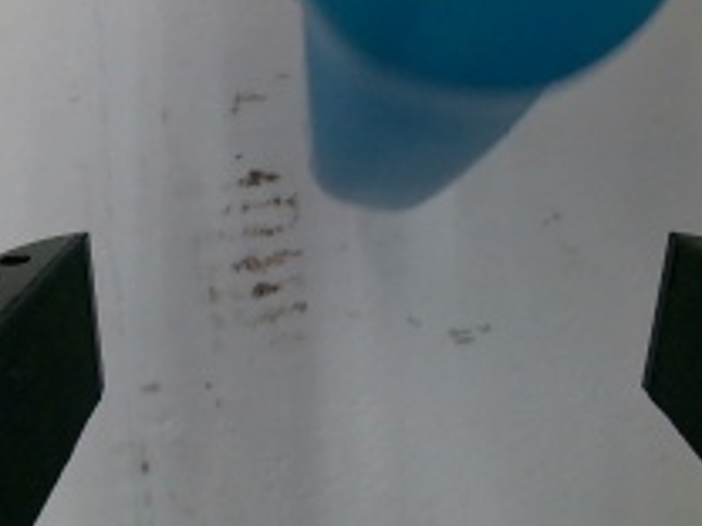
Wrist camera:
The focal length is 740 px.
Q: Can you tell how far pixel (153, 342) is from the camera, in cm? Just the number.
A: 29.5
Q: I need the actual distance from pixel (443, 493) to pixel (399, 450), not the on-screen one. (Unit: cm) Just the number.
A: 2.4
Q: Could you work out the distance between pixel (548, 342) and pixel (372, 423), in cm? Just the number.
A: 7.6
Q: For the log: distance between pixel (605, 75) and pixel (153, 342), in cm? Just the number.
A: 21.3
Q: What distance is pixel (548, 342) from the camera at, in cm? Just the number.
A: 29.4
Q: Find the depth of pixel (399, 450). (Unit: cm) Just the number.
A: 29.2
